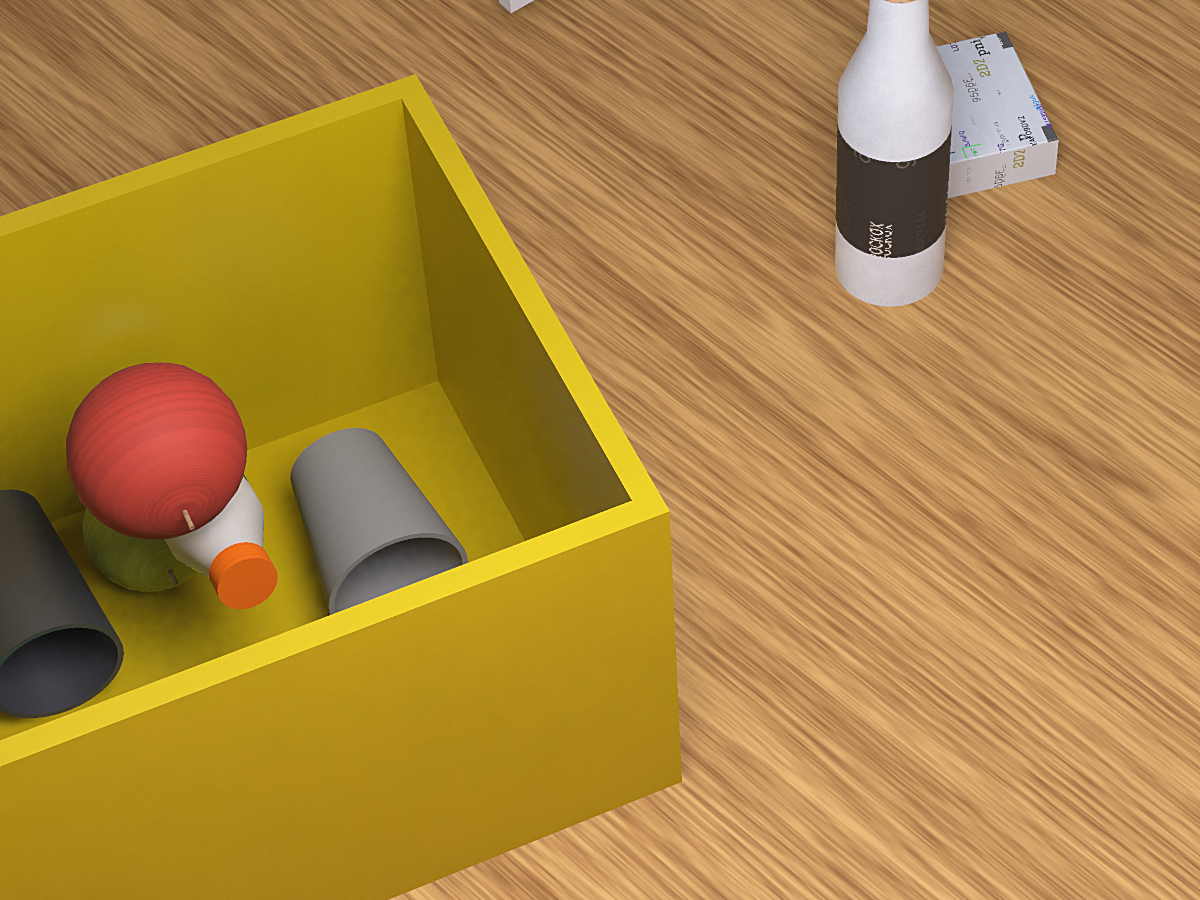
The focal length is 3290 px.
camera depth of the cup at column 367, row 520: 1.6 meters
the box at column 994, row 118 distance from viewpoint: 1.8 meters
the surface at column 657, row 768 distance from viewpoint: 1.6 meters
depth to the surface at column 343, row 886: 1.6 meters
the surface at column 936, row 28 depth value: 1.9 meters
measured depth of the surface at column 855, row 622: 1.7 meters
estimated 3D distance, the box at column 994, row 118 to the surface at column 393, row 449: 0.4 meters
